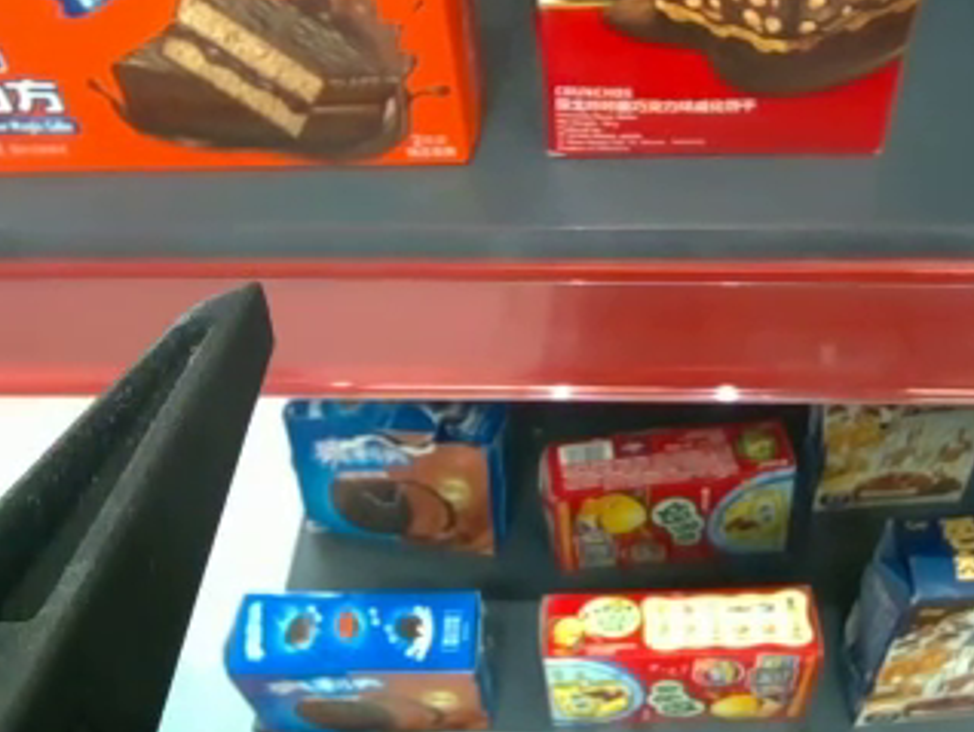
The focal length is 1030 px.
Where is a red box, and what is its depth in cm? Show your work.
Position in the image: (656, 653)
Opposite edges: (546, 659), (819, 651)
Apparent size = √((819 − 546)² + (659 − 651)²) = 273 px
Physical size ≈ 13.9 cm
Distance = focal length × physical size ÷ apparent size = 1030 × 13.9 ÷ 273 = 52.4 cm
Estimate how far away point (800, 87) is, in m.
0.267
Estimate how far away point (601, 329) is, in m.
0.273
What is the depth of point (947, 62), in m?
0.316
